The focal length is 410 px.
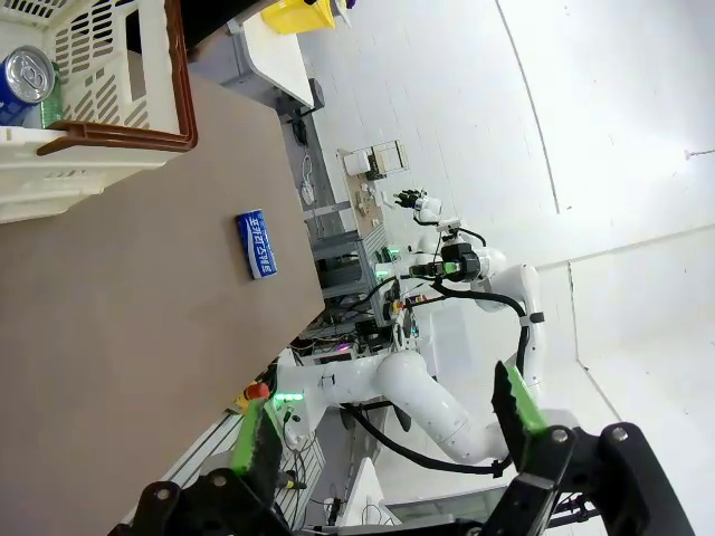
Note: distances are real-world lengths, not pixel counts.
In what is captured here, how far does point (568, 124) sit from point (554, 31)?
108.4cm

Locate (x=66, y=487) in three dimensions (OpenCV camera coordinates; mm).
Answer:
(-290, 210, 287)

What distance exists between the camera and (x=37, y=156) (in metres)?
0.177

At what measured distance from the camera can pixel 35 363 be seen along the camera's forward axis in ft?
0.974

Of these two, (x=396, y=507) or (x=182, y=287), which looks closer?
(x=182, y=287)

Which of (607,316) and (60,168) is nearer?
(60,168)

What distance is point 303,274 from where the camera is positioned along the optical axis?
105.3 centimetres

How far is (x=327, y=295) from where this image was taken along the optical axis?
277.0 centimetres

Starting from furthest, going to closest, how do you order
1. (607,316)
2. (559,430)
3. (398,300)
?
1. (607,316)
2. (398,300)
3. (559,430)

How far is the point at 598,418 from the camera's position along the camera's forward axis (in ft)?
10.707

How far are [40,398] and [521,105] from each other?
4540 mm

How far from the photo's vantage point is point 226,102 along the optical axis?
2.589 feet

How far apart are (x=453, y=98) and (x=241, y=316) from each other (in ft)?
13.234

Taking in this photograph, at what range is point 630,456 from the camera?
0.074 m

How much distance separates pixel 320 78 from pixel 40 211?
4.533m

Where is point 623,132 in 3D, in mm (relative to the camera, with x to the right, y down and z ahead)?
(2949, -1593, 3601)

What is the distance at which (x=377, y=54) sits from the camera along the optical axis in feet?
13.317

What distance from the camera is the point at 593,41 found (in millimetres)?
3411

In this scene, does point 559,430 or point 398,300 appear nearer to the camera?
point 559,430

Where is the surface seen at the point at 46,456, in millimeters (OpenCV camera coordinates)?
(-300, 174, 278)

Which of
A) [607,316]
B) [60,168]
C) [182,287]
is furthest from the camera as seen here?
[607,316]

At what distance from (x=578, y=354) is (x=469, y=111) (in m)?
3.139

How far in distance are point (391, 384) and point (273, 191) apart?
54.1cm
